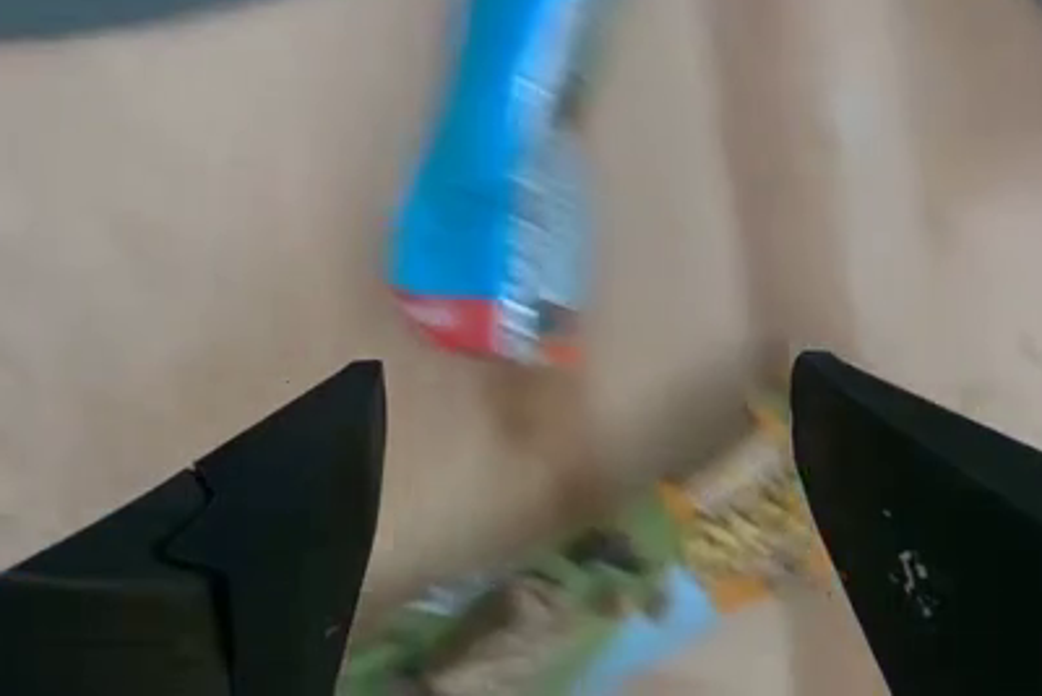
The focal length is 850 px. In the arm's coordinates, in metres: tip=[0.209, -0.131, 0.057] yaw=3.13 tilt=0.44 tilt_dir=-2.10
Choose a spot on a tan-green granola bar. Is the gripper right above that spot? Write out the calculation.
Tan-green granola bar: pixel (668, 556)
Going straight down, the gripper lands at: (507, 348)
Offset right in the image ≈ 0.030 m
Offset up in the image ≈ -0.040 m
Image right, in the arm's axes = (cos(yaw), sin(yaw)) = (cos(3.13), sin(3.13)) = (-1.000, 0.012)
Image up, in the arm's axes = (-sin(yaw), cos(yaw)) = (-0.012, -1.000)
Move = offset right × image right + offset up × image up = 0.030 × (-1.000, 0.012) + (-0.040) × (-0.012, -1.000) = (-0.030, 0.040) m
Target = tip + move = (0.209, -0.131) + (-0.030, 0.040) = (0.179, -0.091) m
Distance to move = √((-0.030)² + 0.040²) = 0.050 m
Lined up (within 0.02 m)? 0.050 ≥ 0.02, so no
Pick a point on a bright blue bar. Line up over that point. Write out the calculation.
Bright blue bar: pixel (537, 87)
Going straight down, the gripper lands at: (507, 348)
Offset right in the image ≈ 0.005 m
Offset up in the image ≈ 0.046 m
Image right, in the arm's axes = (cos(yaw), sin(yaw)) = (cos(3.13), sin(3.13)) = (-1.000, 0.012)
Image up, in the arm's axes = (-sin(yaw), cos(yaw)) = (-0.012, -1.000)
Move = offset right × image right + offset up × image up = 0.005 × (-1.000, 0.012) + 0.046 × (-0.012, -1.000) = (-0.006, -0.046) m
Target = tip + move = (0.209, -0.131) + (-0.006, -0.046) = (0.203, -0.177) m
Distance to move = √((-0.006)² + (-0.046)²) = 0.046 m
Lined up before the move (within 0.02 m)? 0.046 ≥ 0.02, so no
